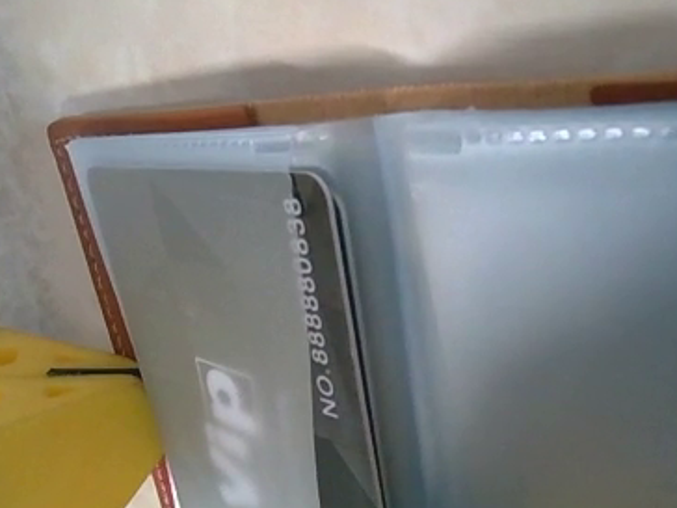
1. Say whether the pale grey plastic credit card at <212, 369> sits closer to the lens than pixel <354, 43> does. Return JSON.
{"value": false}
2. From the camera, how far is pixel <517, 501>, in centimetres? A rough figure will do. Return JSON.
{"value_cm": 7}
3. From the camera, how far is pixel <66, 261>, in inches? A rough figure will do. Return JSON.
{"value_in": 6}
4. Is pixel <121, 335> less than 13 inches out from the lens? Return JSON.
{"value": true}
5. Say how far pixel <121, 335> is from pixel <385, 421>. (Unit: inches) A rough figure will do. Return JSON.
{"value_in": 3}
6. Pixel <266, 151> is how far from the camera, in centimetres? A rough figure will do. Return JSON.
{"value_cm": 9}
